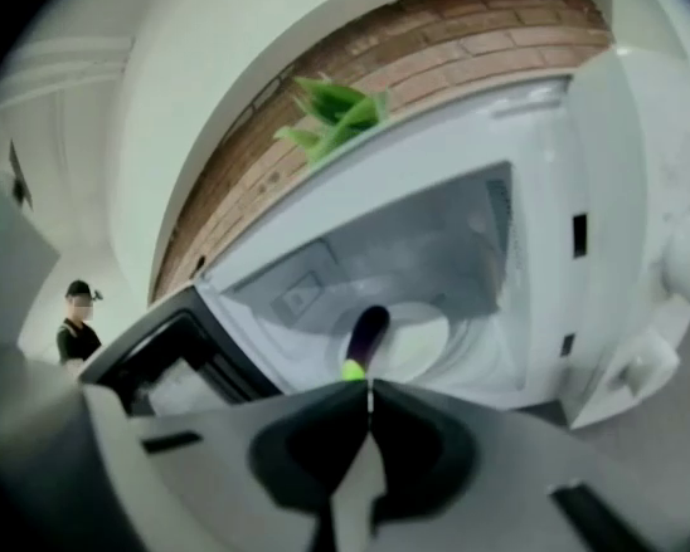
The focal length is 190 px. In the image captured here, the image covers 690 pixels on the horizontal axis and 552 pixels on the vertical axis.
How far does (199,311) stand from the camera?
0.651 ft

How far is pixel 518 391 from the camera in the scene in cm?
10.4

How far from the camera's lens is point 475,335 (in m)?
0.18

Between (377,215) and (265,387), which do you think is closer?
(265,387)

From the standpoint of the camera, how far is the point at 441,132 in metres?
0.06

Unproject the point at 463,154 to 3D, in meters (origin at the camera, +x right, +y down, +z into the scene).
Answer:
(0.048, -0.053, 0.063)

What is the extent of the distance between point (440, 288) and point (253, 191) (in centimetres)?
63.8

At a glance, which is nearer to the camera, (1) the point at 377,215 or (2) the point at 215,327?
(2) the point at 215,327

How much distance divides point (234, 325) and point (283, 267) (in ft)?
0.40

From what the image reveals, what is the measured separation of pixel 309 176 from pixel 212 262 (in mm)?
142

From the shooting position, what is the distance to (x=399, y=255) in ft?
1.15

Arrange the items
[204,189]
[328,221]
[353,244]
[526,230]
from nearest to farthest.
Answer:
[526,230] → [328,221] → [353,244] → [204,189]

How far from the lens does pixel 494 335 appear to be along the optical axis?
0.548ft

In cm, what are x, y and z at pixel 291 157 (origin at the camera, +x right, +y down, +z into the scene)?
(-15.7, -33.4, 49.3)

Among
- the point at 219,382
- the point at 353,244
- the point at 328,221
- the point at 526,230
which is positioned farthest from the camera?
the point at 353,244

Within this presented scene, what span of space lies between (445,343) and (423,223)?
0.661 ft

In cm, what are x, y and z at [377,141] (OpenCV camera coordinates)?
(1.3, -6.1, 7.5)

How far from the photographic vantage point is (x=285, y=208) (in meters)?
0.11

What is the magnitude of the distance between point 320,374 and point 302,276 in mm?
174

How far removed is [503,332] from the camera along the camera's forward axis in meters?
0.16

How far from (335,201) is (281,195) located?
34mm

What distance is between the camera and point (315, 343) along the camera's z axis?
30.6cm

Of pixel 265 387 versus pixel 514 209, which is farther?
pixel 265 387
